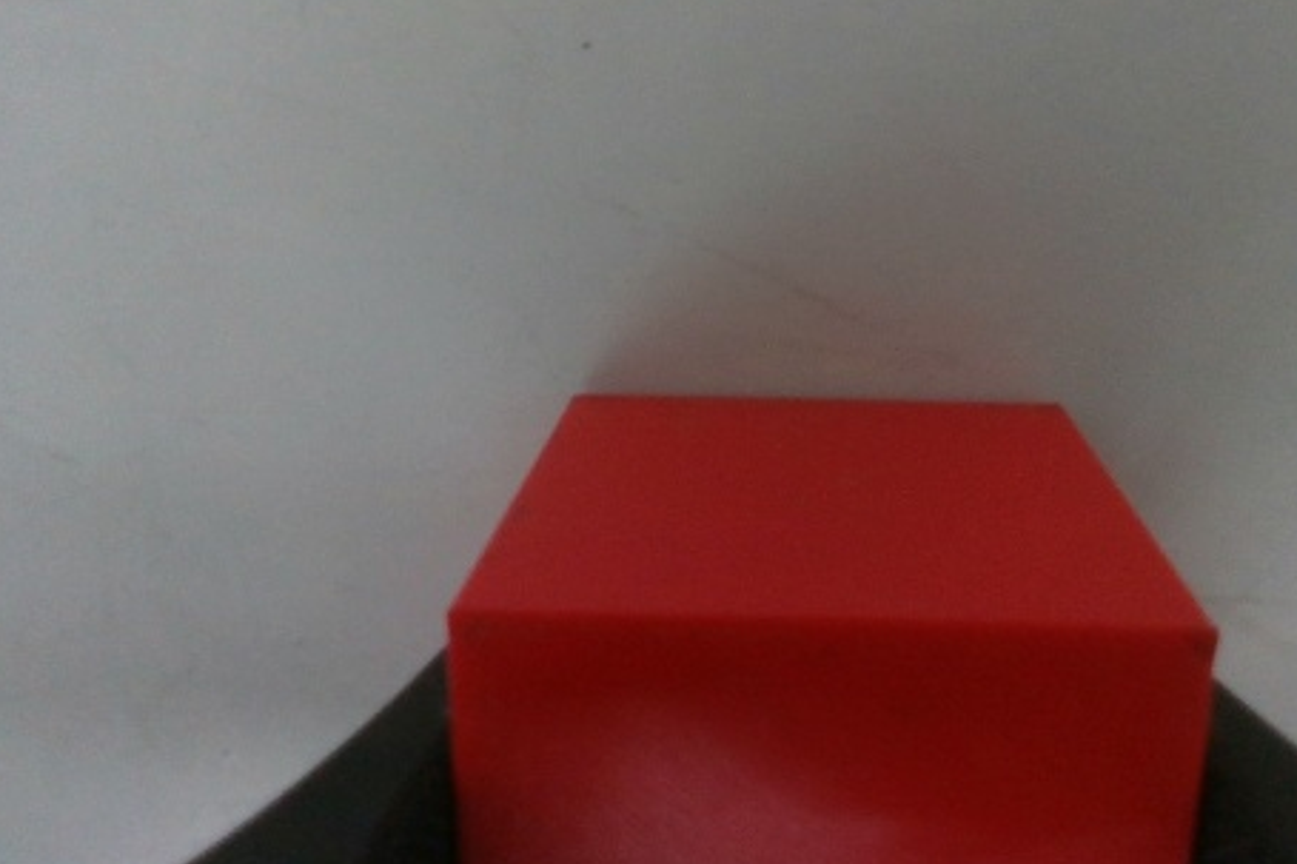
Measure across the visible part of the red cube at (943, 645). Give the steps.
Actual size ≈ 5.2 cm
Opposite edges: (448, 645), (1215, 645)
Size in the image = 1215 − 448 = 767 px
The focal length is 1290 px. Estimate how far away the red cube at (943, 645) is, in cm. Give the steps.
Depth = focal length × actual size ÷ size in the image = 1290 × 5.2 ÷ 767 = 8.7 cm
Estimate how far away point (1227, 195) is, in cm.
12.7
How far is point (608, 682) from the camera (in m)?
0.089
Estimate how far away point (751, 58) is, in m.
0.124
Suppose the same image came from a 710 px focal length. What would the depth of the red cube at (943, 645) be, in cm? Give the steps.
Depth = focal length × actual size ÷ size in the image = 710 × 5.2 ÷ 767 = 4.8 cm
